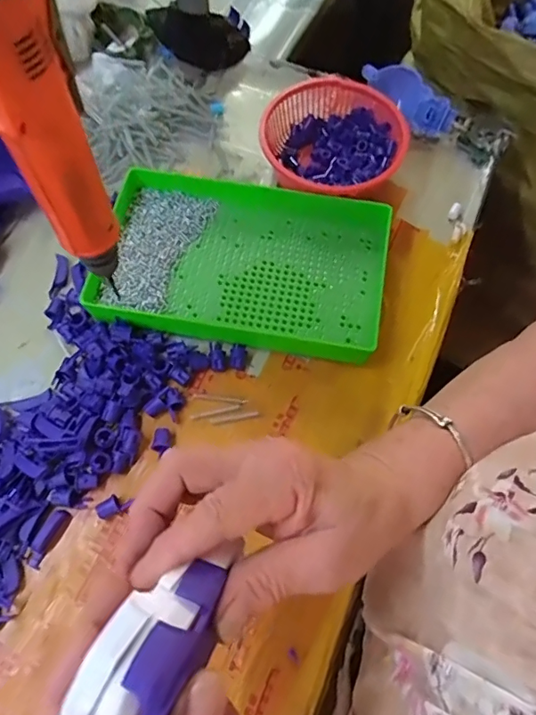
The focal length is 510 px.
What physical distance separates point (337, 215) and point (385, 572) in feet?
1.003

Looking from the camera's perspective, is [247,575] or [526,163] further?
[526,163]

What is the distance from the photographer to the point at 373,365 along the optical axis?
42.9cm

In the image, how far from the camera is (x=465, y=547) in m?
0.245

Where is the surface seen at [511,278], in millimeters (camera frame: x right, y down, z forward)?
(327, -106, 680)

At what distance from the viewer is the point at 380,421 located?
0.405 m

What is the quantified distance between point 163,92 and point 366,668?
0.531 m

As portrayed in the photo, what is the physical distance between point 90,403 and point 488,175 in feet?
1.431

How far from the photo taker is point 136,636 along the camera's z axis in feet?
0.624

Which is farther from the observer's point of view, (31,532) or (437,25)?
(437,25)

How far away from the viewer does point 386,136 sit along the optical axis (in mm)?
483

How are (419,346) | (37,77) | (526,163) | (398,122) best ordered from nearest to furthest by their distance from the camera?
(37,77)
(419,346)
(398,122)
(526,163)

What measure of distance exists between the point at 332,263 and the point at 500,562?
29.6 cm

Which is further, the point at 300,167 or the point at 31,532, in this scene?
the point at 300,167

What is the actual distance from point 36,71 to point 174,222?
0.280 m

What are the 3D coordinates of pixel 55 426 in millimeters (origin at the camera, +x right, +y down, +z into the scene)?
(-162, 52, 386)

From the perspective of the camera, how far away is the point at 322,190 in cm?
45.8

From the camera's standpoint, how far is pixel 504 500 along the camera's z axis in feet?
0.795

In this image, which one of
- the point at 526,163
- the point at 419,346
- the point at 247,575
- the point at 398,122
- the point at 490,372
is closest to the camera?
the point at 247,575

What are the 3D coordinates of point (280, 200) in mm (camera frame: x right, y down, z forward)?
(11, -145, 469)

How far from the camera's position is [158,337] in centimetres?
42.6

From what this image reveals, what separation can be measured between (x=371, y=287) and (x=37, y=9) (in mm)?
325

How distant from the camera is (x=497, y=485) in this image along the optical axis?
25.0cm
